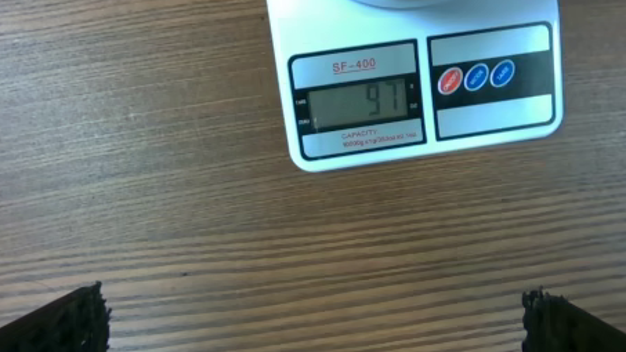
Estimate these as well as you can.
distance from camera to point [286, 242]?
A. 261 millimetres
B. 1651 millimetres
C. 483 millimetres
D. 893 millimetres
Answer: A. 261 millimetres
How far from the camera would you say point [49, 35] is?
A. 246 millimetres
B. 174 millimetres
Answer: A. 246 millimetres
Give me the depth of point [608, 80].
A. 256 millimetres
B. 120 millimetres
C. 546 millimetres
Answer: A. 256 millimetres
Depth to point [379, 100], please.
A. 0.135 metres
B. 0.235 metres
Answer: B. 0.235 metres
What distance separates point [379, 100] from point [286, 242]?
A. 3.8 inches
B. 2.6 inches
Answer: A. 3.8 inches
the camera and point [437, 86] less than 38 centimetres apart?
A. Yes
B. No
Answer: A. Yes
